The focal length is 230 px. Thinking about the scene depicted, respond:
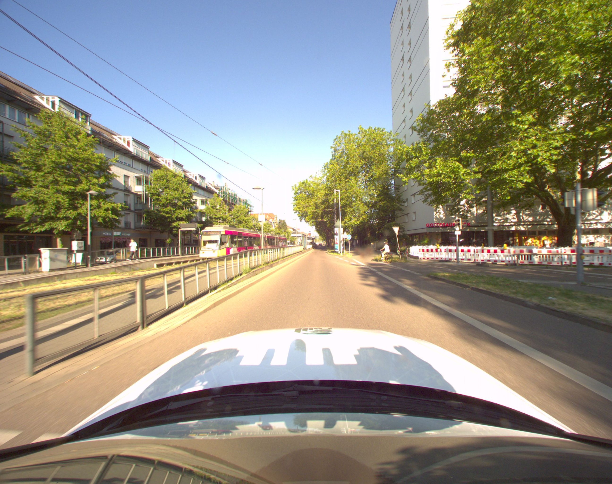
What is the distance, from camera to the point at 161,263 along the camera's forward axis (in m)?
16.9

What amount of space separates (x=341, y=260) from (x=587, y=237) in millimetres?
32472

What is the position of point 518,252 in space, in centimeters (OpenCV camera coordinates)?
(1316, 76, 1447)

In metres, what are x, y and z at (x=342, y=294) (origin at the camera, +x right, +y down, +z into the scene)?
(1.03, 1.69, 7.33)

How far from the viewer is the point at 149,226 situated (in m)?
36.1

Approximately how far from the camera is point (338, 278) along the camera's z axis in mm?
10729

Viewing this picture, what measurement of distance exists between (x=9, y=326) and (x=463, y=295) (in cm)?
1092

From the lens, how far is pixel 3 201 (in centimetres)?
2094

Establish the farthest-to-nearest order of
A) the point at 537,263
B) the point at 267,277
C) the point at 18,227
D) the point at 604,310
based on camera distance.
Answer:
the point at 18,227 → the point at 537,263 → the point at 267,277 → the point at 604,310

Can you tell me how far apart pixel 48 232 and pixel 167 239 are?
23.0 m

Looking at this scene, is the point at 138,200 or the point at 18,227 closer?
the point at 18,227

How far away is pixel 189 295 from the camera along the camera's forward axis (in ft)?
22.0

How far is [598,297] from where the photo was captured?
19.5 ft

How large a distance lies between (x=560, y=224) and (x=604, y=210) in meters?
19.0

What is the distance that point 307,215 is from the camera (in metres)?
60.1

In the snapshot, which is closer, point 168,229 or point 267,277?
point 267,277

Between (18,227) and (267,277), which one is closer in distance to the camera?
(267,277)

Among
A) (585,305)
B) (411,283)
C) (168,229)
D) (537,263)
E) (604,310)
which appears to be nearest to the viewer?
(604,310)

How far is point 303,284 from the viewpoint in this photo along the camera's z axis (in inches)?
361

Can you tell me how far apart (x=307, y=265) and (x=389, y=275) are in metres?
7.76

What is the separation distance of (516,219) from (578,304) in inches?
1250

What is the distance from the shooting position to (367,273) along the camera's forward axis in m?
12.4

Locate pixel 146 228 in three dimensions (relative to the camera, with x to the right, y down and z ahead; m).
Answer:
(-25.22, -1.89, 35.37)
